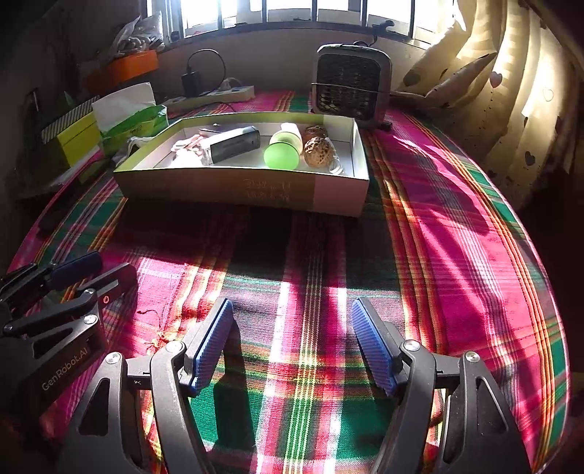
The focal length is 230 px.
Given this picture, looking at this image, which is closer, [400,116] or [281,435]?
[281,435]

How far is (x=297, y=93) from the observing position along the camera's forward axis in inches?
18.84

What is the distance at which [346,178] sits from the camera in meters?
0.146

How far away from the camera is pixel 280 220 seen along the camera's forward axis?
0.171 meters

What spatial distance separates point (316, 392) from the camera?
0.093 m

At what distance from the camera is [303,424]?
0.082 metres

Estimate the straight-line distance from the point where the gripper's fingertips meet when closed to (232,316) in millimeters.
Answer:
36

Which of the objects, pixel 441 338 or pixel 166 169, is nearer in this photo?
pixel 441 338

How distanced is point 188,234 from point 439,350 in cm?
19.3

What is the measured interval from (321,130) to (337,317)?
20.4 cm

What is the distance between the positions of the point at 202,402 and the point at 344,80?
1.235 ft

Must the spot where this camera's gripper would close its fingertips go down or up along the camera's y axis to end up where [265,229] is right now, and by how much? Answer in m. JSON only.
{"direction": "up", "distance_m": 0.048}

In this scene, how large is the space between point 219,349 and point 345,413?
0.069 meters

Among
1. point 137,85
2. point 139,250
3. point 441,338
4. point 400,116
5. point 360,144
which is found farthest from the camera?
point 400,116

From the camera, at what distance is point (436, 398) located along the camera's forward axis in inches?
3.22

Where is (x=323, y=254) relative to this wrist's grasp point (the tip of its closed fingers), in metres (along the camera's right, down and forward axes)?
(0.021, -0.030, 0.021)

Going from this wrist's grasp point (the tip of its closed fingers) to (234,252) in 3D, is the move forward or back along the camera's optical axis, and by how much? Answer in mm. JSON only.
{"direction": "forward", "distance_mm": 22}

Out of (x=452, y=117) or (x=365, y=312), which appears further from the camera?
(x=452, y=117)

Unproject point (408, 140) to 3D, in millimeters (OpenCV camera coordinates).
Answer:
(185, -164, 289)

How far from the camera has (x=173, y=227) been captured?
169 mm

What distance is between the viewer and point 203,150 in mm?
213

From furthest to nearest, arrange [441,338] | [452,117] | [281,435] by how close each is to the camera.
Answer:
[452,117]
[441,338]
[281,435]

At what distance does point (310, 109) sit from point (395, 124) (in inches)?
6.45

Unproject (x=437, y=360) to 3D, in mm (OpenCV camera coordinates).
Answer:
(57, 45, 65)

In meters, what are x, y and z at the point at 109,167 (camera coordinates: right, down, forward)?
(-0.299, -0.128, 0.265)

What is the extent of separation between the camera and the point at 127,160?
18.4cm

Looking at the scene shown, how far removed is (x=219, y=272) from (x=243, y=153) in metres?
0.157
